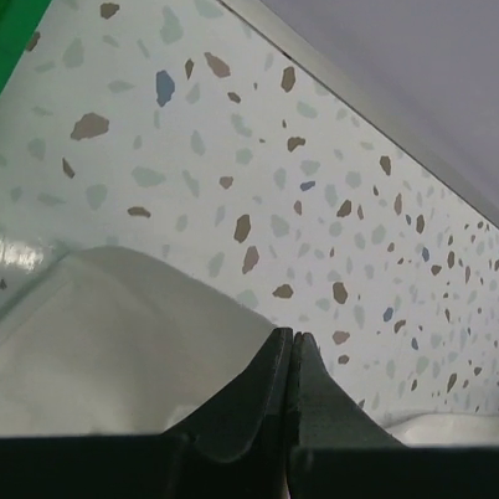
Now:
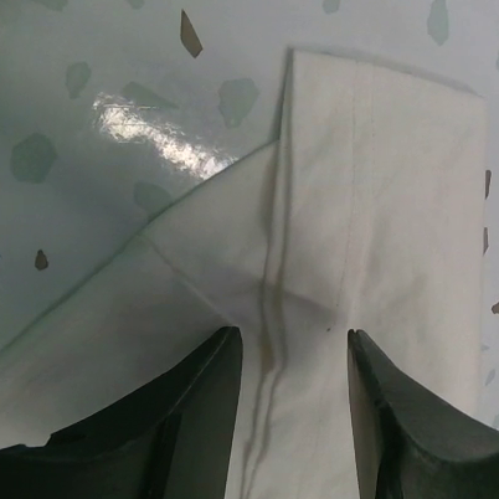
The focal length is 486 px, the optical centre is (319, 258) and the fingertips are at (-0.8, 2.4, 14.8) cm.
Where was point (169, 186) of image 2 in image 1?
[65, 243]
